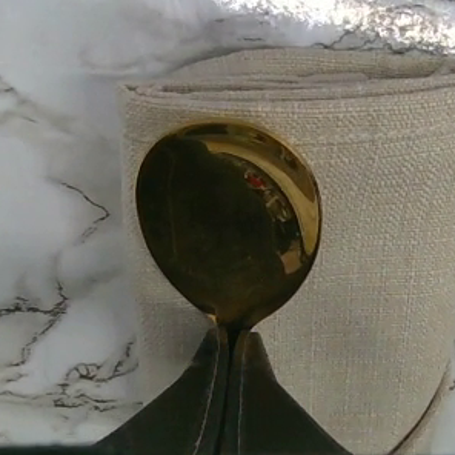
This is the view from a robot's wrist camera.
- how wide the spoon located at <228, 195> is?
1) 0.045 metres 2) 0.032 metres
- 1
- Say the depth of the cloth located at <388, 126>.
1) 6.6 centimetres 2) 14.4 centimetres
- 2
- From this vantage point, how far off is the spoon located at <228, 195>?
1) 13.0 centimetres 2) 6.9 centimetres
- 1
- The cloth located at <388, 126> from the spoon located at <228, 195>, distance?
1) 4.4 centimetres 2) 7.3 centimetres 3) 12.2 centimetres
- 1
